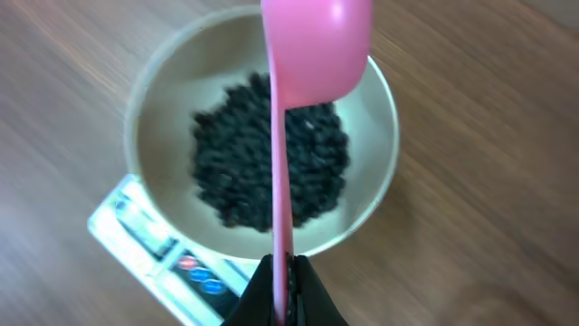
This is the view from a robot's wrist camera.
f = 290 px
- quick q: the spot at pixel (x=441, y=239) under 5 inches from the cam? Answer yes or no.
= No
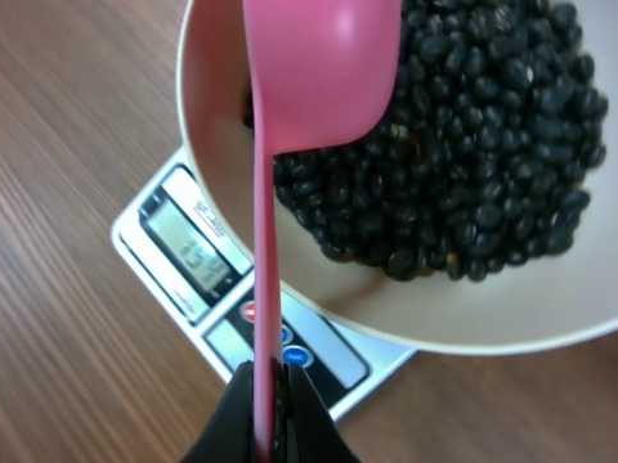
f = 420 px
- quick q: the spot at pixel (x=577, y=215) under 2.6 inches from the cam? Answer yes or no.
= No
